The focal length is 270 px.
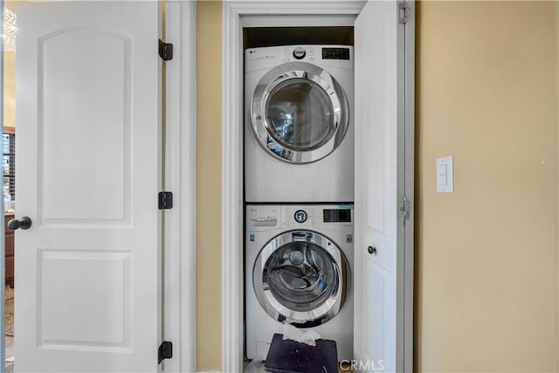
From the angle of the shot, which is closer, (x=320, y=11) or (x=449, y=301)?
(x=449, y=301)

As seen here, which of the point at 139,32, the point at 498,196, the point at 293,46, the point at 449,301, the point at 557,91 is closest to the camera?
the point at 557,91

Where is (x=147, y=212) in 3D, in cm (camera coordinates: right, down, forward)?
(-64, 13, 131)

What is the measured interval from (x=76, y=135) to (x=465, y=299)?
1.74 m

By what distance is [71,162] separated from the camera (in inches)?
52.4

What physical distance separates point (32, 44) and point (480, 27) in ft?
6.21

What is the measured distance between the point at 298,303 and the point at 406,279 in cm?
76

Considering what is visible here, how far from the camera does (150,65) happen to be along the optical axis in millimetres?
1297

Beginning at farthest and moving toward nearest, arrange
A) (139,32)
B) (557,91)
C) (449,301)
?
(139,32), (449,301), (557,91)

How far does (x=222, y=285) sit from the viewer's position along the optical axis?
1407 mm

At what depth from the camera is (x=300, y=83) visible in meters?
1.58

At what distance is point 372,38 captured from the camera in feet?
4.01

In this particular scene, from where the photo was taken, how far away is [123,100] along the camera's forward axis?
4.30 ft

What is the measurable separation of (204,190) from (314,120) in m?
0.76

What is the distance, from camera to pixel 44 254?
1353 millimetres

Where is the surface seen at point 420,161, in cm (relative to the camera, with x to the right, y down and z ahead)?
(54, -10, 102)

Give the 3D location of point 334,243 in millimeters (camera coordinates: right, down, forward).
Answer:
(314, 326, 1547)

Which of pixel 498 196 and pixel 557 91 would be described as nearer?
pixel 557 91

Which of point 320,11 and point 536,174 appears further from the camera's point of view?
point 320,11

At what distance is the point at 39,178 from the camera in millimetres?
1339

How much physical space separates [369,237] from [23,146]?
5.76ft

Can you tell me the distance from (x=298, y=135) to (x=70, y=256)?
1.36m

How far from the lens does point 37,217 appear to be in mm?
1338
